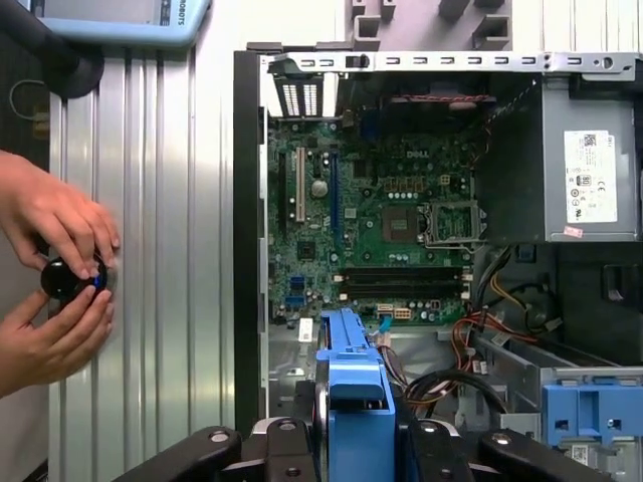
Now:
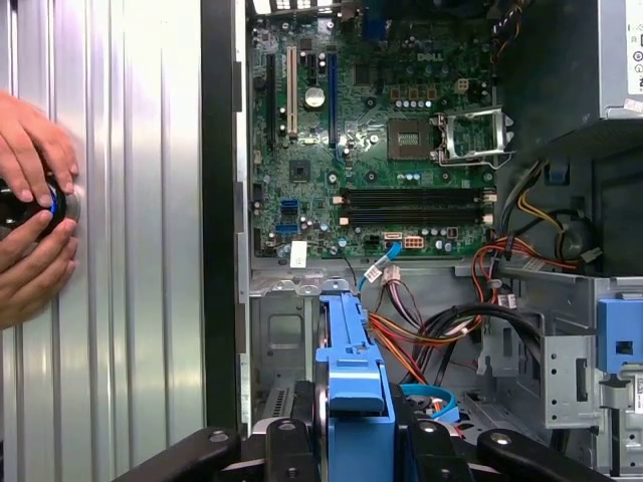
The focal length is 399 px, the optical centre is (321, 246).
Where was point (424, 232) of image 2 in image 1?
[411, 305]
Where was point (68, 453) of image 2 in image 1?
out of view
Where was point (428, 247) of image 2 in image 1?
[415, 317]
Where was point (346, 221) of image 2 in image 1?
[345, 296]
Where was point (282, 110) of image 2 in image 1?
[292, 199]
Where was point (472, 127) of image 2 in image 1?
[453, 213]
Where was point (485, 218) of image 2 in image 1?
[463, 295]
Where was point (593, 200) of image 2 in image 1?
[556, 276]
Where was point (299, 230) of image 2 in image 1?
[305, 302]
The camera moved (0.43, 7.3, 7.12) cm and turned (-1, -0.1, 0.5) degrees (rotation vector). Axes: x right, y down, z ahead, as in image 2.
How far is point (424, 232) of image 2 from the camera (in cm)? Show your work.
Match in image 1: (411, 305)
Lens distortion: small
Without the rotation = (411, 305) rotated by (1, 0.1, -0.5) degrees = (412, 297)
Disparity in y = 297 - 232 = 65 px
Pixels from centre = 297 - 246 = 51 px
Depth = (focal length × move down - pixels from centre × move ahead) / disparity = (399 × 7.3 - 51 × 7.12) / 65 = (2912.7 - 363.12) / 65 = 2549.58 / 65 = 39.2 cm
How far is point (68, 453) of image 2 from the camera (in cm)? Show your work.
Match in image 1: out of view, so can't triangulate
Depth ≈ 41.7 cm
